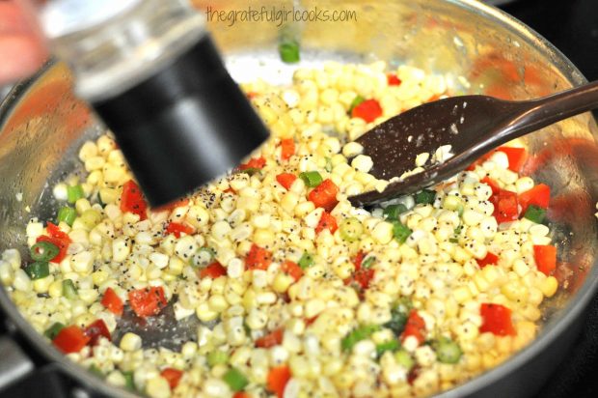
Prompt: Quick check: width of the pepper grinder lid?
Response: 41 mm

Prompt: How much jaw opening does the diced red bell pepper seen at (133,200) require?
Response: 10 mm

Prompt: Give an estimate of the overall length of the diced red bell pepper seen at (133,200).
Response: 17 mm

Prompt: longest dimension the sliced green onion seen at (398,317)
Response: 14 mm

